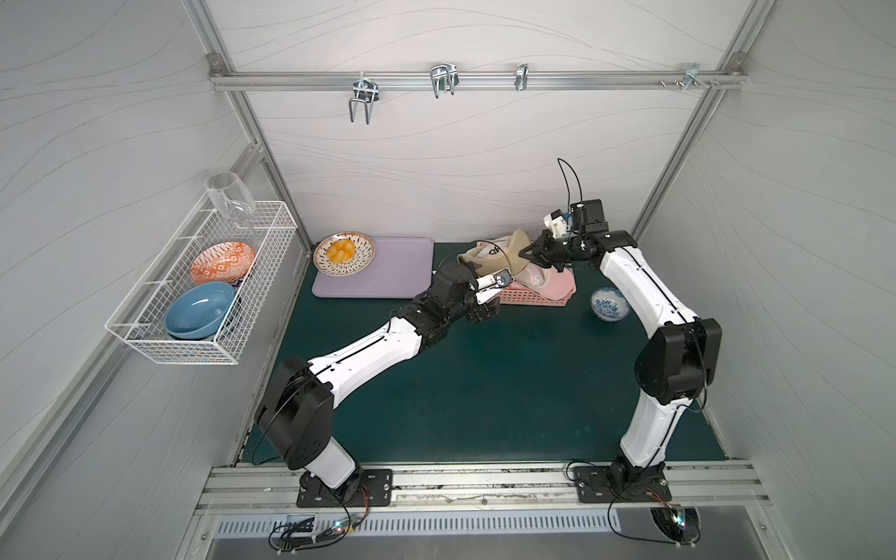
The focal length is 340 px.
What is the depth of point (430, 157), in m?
0.982
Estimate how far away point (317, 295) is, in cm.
108.1
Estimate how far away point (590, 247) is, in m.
0.655
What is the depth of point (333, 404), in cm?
43.3
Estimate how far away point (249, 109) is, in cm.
87.7
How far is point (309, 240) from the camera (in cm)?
122.9
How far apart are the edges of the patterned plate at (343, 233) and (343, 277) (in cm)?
16.6
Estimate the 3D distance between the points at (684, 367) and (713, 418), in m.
0.553
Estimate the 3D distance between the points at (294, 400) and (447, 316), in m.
0.284
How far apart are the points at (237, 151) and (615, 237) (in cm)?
93.1
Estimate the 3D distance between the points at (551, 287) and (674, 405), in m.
0.496
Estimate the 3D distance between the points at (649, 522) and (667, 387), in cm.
41.2
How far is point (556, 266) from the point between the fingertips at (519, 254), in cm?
10.6
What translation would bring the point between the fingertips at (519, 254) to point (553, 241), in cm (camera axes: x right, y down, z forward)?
6.1, -2.4, -9.3
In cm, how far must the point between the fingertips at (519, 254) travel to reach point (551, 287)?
19.8
